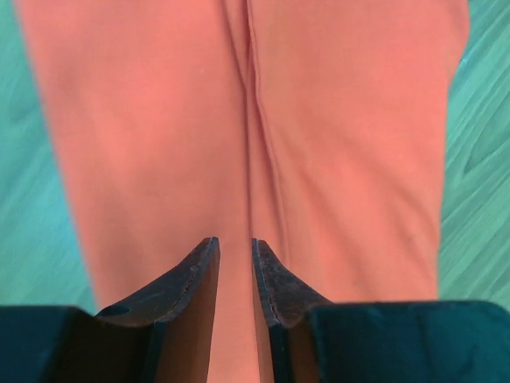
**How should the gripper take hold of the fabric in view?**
Pinch a raised fold gently.

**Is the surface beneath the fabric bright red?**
No, it is teal-green.

**Tell the distance of the fingers tips to the orange cloth at column 141, row 124. Answer in inches. A rough figure will do.**
Roughly 3 in.

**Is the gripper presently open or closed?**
The gripper is partly open, with a gap between its fingertips.

